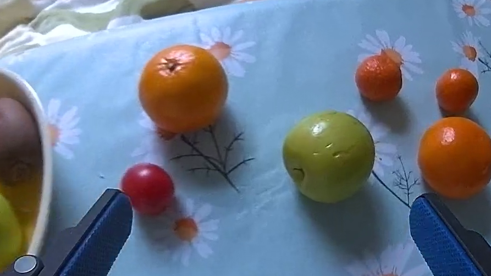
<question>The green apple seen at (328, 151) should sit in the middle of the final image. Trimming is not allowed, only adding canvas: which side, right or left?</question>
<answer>right</answer>
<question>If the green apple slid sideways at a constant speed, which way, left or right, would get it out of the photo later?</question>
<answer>left</answer>
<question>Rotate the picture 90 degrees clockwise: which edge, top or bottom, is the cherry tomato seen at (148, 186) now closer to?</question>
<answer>top</answer>
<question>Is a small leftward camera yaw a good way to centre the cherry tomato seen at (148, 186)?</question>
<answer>yes</answer>
